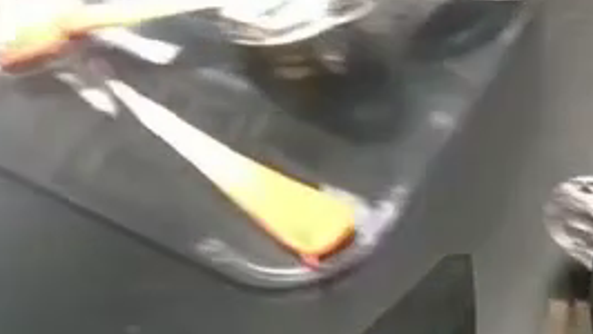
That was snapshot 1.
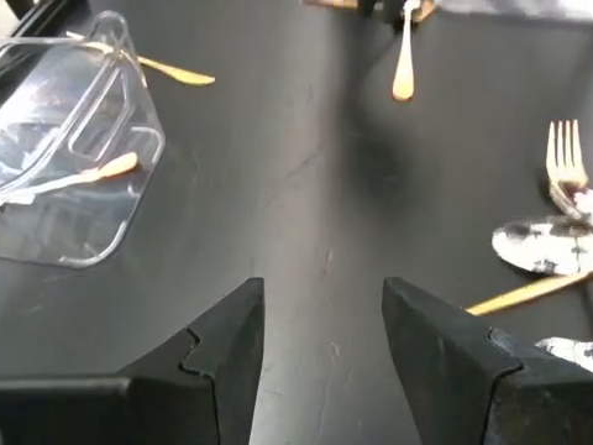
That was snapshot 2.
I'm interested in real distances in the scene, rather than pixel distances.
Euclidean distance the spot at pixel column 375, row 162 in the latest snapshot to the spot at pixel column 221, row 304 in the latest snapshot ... 26 cm
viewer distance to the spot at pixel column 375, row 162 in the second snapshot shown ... 32 cm
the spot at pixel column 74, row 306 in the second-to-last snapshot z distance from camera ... 19 cm
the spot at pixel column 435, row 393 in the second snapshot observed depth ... 8 cm
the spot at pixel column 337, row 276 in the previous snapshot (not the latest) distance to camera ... 18 cm
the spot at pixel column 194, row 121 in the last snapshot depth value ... 37 cm
